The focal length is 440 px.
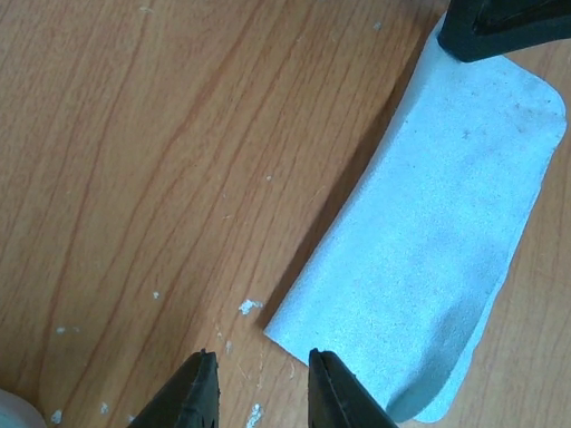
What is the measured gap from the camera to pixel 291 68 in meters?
0.155

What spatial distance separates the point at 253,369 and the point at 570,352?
119mm

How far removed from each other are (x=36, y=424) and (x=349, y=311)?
0.096m

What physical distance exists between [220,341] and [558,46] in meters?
0.181

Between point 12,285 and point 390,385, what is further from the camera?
point 390,385

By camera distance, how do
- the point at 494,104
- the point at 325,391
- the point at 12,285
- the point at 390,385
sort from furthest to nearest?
1. the point at 494,104
2. the point at 390,385
3. the point at 12,285
4. the point at 325,391

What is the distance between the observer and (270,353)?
13.7 cm

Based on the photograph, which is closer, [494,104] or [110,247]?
[110,247]

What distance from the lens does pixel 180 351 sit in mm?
130

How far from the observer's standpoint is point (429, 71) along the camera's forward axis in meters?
0.169

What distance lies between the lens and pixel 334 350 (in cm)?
14.1

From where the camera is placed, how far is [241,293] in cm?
13.8

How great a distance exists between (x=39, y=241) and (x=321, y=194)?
0.090 meters

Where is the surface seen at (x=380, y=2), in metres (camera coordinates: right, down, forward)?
(0.036, -0.081, 0.169)

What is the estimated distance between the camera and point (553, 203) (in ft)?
0.574

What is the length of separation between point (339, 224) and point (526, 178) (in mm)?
81

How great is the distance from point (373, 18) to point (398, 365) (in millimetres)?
126

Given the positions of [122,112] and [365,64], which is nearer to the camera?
[122,112]

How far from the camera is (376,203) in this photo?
5.96 inches

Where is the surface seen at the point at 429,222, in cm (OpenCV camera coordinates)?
(5.1, 0.3, 15.8)

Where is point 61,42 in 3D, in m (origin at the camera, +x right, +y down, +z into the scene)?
(-0.072, -0.055, 0.136)

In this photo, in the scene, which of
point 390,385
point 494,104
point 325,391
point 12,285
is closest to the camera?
point 325,391

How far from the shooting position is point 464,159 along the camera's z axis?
166mm
